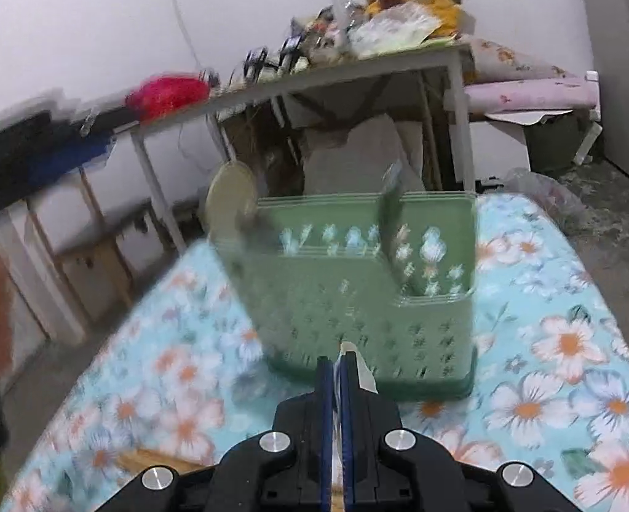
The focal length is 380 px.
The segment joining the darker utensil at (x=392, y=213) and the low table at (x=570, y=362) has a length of 18.5 centimeters.
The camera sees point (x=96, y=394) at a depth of 36.0 centimeters.
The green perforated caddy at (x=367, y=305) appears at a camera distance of 23.3 centimeters.
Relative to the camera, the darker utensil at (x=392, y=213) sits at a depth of 23.7 centimeters.
